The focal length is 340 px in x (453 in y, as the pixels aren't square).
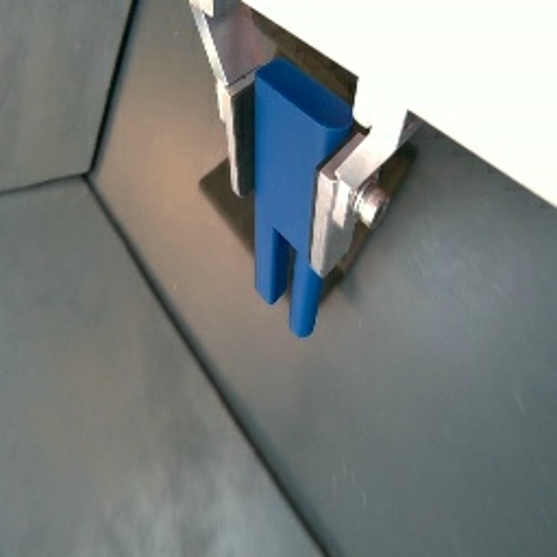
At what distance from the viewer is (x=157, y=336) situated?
0.34 m

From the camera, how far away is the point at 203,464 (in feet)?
0.98

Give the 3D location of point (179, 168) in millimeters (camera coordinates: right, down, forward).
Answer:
(-89, -80, 327)

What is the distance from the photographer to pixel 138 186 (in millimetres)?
363

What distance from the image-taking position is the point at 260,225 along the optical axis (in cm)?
16.0

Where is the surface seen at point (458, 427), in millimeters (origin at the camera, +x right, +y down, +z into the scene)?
(122, 73, 220)

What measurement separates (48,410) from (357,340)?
28.7 centimetres

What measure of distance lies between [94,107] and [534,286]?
410mm

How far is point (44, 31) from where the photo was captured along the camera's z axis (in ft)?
1.09

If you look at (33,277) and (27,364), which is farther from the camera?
(33,277)

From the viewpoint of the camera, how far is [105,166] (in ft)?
1.27

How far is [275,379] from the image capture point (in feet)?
0.96

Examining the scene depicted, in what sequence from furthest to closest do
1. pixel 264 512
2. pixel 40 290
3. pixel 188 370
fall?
pixel 40 290 → pixel 188 370 → pixel 264 512

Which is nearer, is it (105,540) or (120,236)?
(105,540)

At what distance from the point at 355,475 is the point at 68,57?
403 mm

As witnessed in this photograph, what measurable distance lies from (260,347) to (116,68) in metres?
0.27

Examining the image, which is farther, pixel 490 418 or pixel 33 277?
pixel 33 277

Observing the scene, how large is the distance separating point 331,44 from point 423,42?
2.2cm

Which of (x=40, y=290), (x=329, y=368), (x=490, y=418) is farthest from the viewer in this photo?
(x=40, y=290)

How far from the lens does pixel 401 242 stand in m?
0.23

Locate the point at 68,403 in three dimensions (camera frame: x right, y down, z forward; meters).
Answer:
(-0.192, 0.089, 0.318)

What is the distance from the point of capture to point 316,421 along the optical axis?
276 millimetres

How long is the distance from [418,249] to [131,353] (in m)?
0.27
